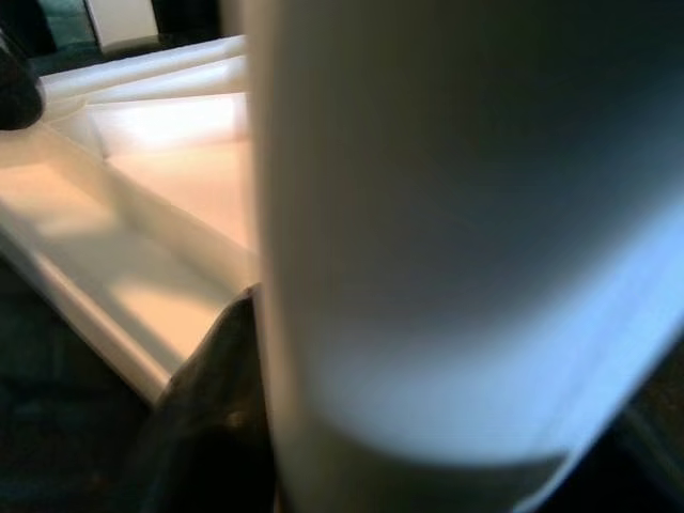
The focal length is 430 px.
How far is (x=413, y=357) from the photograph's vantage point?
61 mm

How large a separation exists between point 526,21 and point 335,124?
2.3 cm

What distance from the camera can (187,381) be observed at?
0.060 metres

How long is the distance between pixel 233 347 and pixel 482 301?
36 millimetres

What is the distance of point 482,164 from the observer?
0.051 meters

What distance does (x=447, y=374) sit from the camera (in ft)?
0.201

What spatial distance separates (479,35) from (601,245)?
0.031m

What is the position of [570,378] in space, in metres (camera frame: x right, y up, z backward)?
(0.033, -0.019, -0.063)

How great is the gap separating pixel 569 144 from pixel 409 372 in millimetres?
36

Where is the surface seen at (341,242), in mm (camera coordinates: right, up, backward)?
(0, 1, -58)

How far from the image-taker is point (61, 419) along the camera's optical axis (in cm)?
12.2

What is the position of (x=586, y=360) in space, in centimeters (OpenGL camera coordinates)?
(3.5, -1.6, -6.3)

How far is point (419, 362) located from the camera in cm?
6.1

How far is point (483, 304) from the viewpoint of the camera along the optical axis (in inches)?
2.25

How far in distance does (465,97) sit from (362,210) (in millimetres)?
18

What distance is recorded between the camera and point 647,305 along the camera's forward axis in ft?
0.208

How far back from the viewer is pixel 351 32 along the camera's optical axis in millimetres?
48
